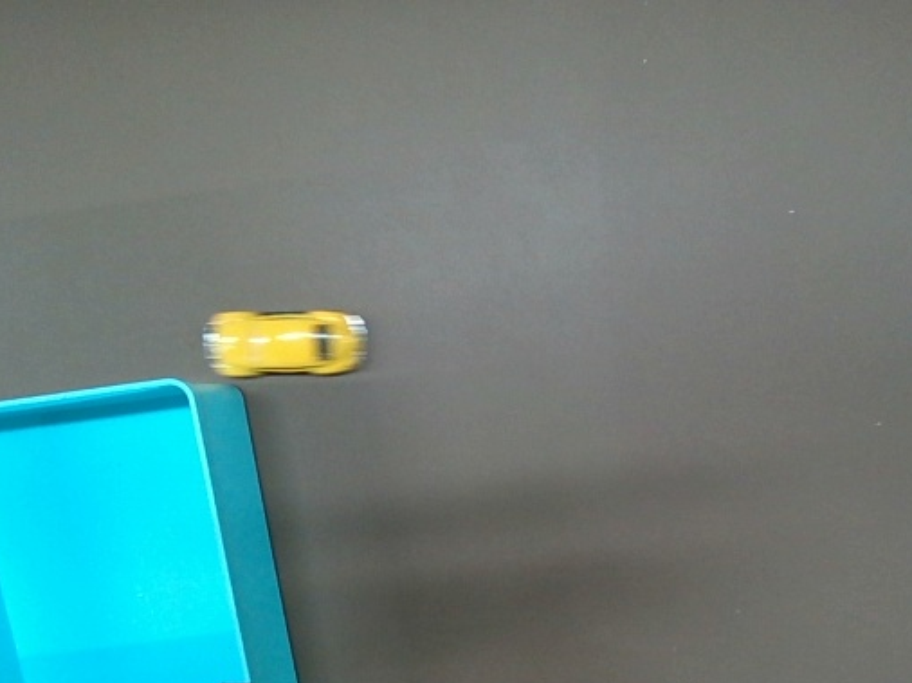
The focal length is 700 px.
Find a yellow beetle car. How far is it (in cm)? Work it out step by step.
Pixel: (244, 343)
Endpoints: (204, 344), (366, 341)
Size in pixels = sqrt((366 - 204)^2 + (344 - 341)^2) = 162 px
Physical size ≈ 12.4 cm
Distance from the camera = focal length * physical size / size in pixels = 700 * 12.4 / 162 = 53.6 cm
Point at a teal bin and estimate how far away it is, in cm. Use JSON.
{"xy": [103, 584], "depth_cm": 55.1}
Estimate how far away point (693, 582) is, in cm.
55.2
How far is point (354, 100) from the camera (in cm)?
50.0
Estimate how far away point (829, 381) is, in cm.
52.8
